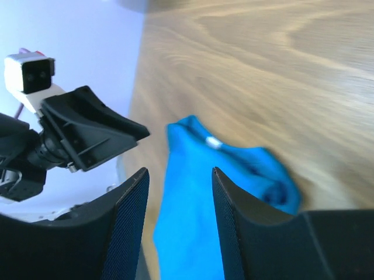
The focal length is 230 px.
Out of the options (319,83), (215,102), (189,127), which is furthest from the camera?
(189,127)

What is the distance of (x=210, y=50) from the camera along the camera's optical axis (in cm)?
28.8

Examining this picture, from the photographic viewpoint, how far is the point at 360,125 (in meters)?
0.130

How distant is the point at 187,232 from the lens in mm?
279

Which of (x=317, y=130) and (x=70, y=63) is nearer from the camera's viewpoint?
(x=317, y=130)

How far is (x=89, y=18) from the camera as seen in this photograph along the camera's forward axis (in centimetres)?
62.1

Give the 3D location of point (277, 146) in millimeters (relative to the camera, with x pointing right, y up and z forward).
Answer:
(71, -4, 183)

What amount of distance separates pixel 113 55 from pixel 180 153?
51.5 centimetres

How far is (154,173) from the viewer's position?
46.4cm

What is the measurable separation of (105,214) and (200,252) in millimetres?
207

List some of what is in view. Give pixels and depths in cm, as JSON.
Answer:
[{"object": "shirt", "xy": [193, 204], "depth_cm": 27.8}]

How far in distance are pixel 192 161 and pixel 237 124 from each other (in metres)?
0.079

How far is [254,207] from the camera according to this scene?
83 millimetres

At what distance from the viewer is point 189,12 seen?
1.149 feet

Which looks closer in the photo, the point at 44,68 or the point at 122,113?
the point at 44,68

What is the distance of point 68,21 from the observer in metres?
0.610

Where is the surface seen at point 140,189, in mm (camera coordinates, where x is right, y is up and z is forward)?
(-26, -26, 122)

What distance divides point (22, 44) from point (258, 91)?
2.199ft
